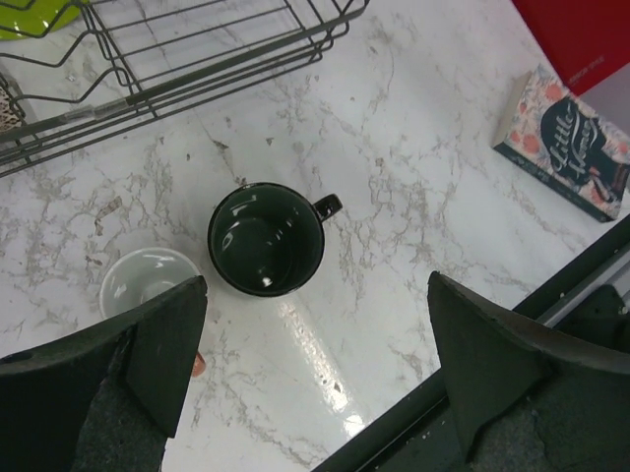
Q: If the image were flipped top to bottom before planning, on which side, left or right, would the small bowl seen at column 145, row 272 appear?
A: left
Q: After a pan to centre the lime-green plate seen at column 33, row 20 that stops halfway, on which side of centre does the lime-green plate seen at column 33, row 20 remain, right or left?
A: left
